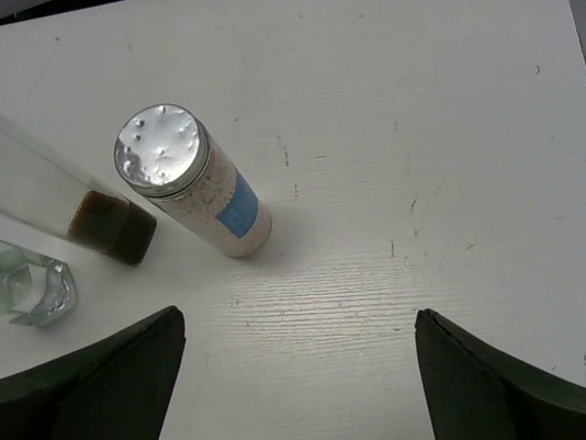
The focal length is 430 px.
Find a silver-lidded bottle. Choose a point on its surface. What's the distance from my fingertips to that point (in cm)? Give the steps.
Where the fingertips would meet: pixel (299, 317), depth ≈ 14.9 cm
Silver-lidded bottle: pixel (169, 159), depth ≈ 25.2 cm
Ahead = object depth − fingertip depth = 25.2 − 14.9 = 10.3 cm
Right of the fingertips ≈ -8.1 cm
Down from the fingertips ≈ -8.1 cm
Total distance = √(ahead² + right² + down²) = √(10.3² + (-8.1)² + (-8.1)²) = 15.4 cm
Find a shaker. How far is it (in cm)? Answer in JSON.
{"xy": [18, 178], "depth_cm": 27.1}
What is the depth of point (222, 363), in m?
0.369
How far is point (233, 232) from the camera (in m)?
0.333
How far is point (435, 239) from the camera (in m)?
0.364
